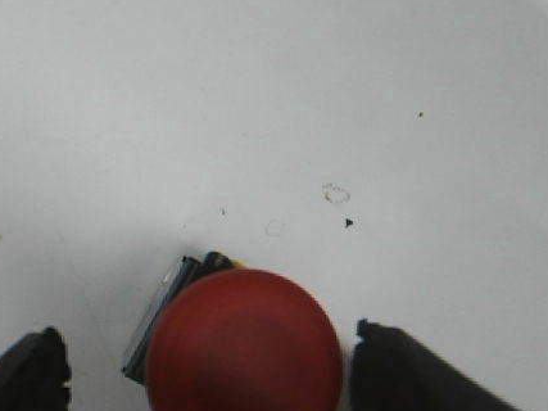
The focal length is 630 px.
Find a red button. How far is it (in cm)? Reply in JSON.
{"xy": [243, 369], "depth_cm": 11.9}
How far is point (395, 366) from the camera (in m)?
0.10
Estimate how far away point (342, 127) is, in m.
0.21
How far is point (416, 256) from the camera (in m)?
0.21
